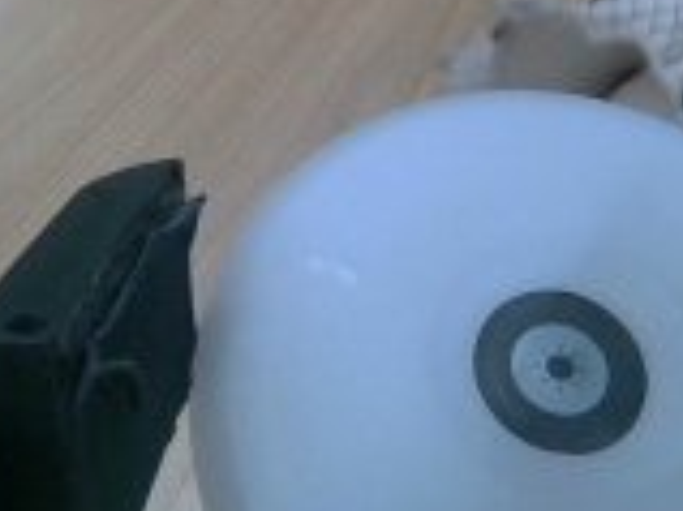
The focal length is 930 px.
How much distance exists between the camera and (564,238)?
9.5 cm

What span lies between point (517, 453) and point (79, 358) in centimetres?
3.9

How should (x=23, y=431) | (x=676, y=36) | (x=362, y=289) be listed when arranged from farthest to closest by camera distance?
(x=676, y=36)
(x=362, y=289)
(x=23, y=431)

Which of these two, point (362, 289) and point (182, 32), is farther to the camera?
point (182, 32)

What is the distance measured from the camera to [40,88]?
269 millimetres

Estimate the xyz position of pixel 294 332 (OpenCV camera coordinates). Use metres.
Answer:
(-0.004, 0.007, 0.090)

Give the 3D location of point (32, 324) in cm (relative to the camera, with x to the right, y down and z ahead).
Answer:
(-2.3, 0.5, 7.0)

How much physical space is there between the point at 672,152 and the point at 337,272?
4.0cm

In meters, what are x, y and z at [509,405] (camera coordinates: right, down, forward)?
(0.015, 0.014, 0.086)

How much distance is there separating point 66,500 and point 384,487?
0.027m

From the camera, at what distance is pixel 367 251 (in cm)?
9.3

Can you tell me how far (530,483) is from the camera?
0.084m

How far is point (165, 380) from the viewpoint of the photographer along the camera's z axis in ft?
0.285

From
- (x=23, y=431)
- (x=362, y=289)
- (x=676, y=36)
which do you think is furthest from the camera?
(x=676, y=36)

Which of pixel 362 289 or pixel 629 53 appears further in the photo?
pixel 629 53

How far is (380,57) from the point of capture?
0.282 meters

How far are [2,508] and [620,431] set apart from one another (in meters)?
0.053

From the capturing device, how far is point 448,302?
0.091 meters

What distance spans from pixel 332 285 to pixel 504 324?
0.017 metres

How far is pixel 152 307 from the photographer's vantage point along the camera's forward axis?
83 millimetres

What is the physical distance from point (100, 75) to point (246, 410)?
0.680 ft

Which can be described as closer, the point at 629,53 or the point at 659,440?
the point at 659,440

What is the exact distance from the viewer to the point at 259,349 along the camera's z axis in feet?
0.294
